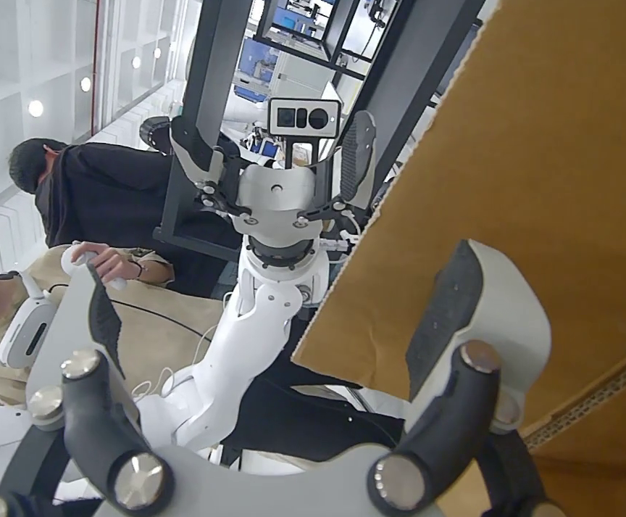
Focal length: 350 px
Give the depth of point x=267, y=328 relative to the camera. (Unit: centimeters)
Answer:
Close to 39.8cm.
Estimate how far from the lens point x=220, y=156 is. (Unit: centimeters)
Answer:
It's roughly 24.7cm from the lens.
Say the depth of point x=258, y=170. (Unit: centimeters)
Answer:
About 26.5cm.
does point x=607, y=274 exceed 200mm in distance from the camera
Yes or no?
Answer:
no
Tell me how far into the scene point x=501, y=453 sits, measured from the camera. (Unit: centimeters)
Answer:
About 8.0cm from the camera.
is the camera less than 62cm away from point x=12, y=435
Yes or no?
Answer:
yes
